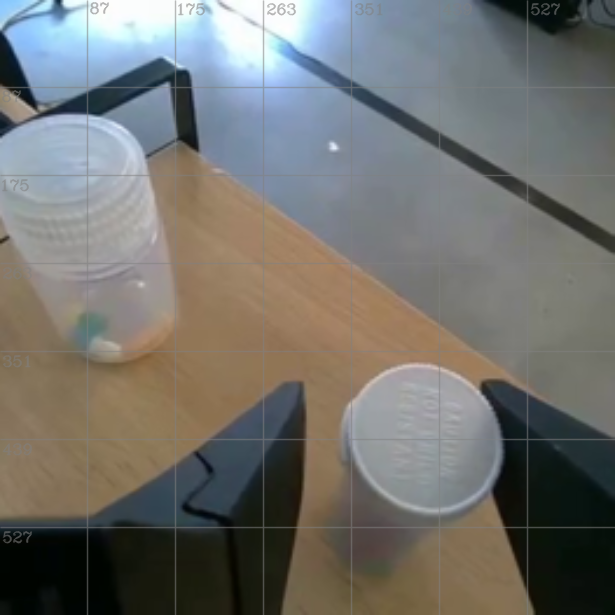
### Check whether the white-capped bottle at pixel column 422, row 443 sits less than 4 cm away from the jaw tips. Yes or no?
Yes.

